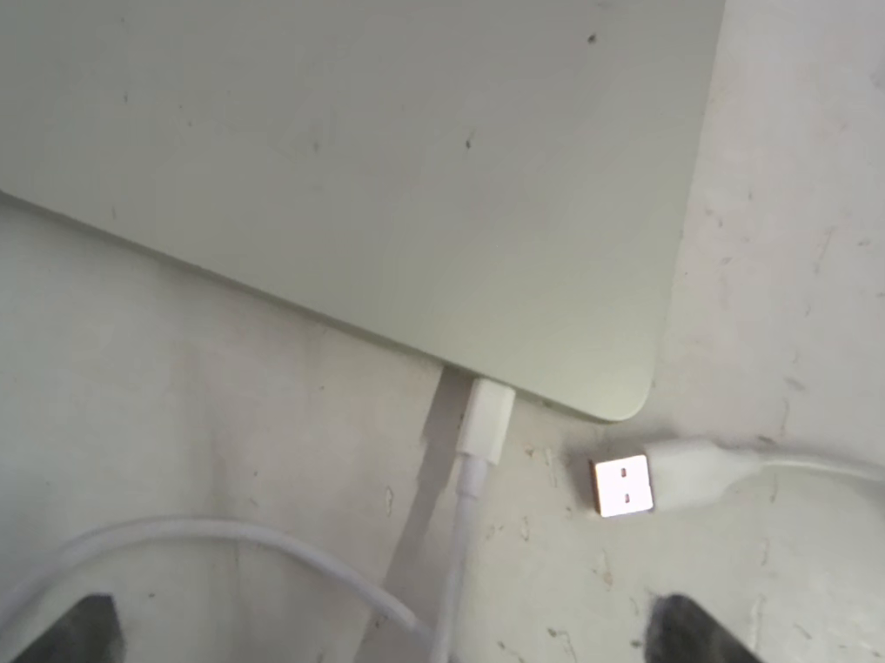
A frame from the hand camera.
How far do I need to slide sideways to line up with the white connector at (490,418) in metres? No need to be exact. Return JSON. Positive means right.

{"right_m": 0.02}

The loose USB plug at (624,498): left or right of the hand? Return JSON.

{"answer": "right"}

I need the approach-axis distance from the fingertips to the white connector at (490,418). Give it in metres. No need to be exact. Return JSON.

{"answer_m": 0.05}

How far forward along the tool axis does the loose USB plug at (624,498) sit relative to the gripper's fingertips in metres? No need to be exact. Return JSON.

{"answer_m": 0.04}

